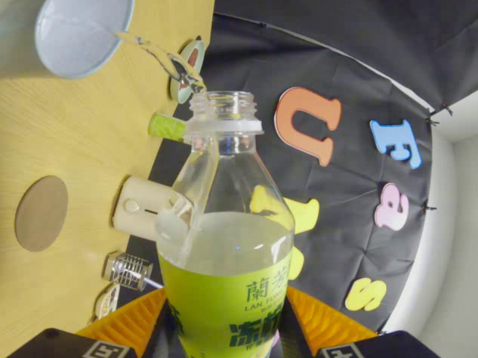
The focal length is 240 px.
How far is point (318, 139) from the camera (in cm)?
85.2
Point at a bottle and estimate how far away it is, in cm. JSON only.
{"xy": [225, 220], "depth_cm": 9.0}
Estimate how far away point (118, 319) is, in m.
0.091
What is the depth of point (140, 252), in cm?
71.1
